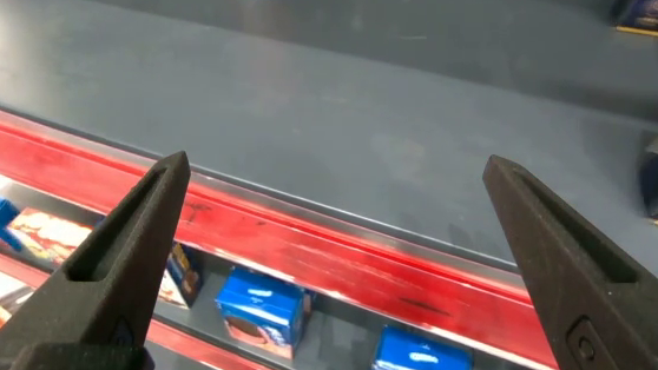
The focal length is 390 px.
the surface at 597,78 depth: 10.8 inches
the surface at 77,67 depth estimate: 9.9 inches
the surface at 614,177 distance to camera: 8.8 inches
the surface at 298,132 observed depth: 9.0 inches
3D distance between the surface at 4,341 and the surface at 597,78: 13.1 inches
